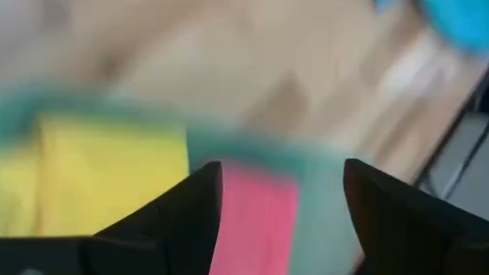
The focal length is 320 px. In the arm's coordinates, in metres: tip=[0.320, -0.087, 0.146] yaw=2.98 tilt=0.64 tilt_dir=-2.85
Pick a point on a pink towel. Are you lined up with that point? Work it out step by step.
Pink towel: at (259, 205)
Where the gripper would land if lowered vertically: (173, 137)
Offset right in the image ≈ 0.091 m
Offset up in the image ≈ -0.073 m
Image right, in the arm's axes = (cos(yaw), sin(yaw)) = (cos(2.98), sin(2.98)) = (-0.987, 0.161)
Image up, in the arm's axes = (-sin(yaw), cos(yaw)) = (-0.161, -0.987)
Move = offset right × image right + offset up × image up = 0.091 × (-0.987, 0.161) + (-0.073) × (-0.161, -0.987) = (-0.078, 0.087) m
New position = tip + move = (0.320, -0.087) + (-0.078, 0.087) = (0.242, 0.000) m
Length of the move = √((-0.078)² + 0.087²) = 0.117 m
Lined up (within 0.02 m)? 0.117 ≥ 0.02, so no
